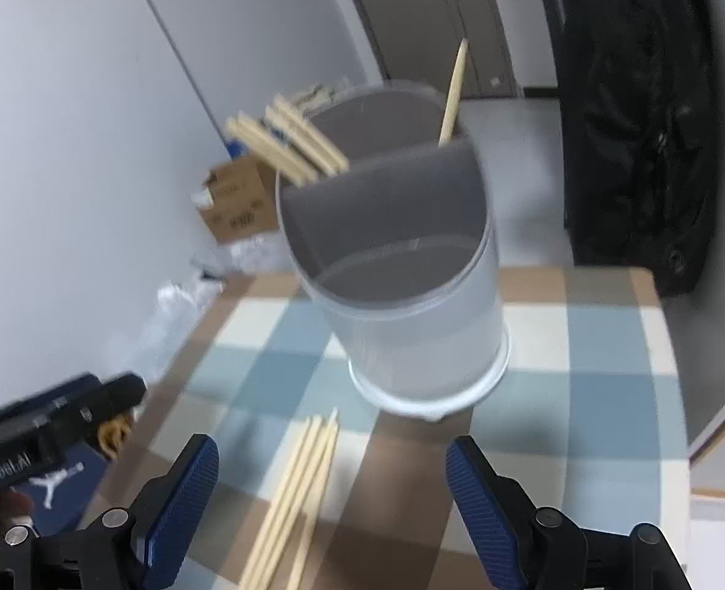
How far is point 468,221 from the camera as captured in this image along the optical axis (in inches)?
7.91

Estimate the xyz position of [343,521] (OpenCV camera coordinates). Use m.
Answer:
(-0.009, 0.131, 0.191)

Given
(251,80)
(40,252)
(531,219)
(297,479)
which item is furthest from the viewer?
(251,80)

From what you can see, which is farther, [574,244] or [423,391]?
[574,244]

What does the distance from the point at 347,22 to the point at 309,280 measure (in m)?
2.47

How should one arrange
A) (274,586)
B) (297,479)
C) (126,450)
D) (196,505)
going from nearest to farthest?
1. (196,505)
2. (274,586)
3. (297,479)
4. (126,450)

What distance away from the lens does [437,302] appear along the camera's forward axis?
0.535 ft

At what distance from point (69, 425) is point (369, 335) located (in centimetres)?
14.3

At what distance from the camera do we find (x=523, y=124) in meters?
1.62

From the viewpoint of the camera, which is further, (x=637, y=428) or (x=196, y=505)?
(x=637, y=428)

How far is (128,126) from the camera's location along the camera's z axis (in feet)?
2.95

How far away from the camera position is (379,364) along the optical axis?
7.96 inches

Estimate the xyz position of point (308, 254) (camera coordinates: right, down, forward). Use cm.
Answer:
(-2.9, -2.2, 20.0)

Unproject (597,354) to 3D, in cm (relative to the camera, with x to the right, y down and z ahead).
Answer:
(16.3, 3.6, 22.2)

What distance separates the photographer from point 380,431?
23.2cm

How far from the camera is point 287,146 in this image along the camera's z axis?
0.20 metres

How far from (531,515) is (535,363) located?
18.3 centimetres

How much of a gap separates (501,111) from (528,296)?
196.4 centimetres

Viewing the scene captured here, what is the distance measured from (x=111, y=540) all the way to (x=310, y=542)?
163mm

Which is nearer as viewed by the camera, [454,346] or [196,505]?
[196,505]

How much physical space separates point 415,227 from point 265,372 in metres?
0.18

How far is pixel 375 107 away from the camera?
0.671 feet

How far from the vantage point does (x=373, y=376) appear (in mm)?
220
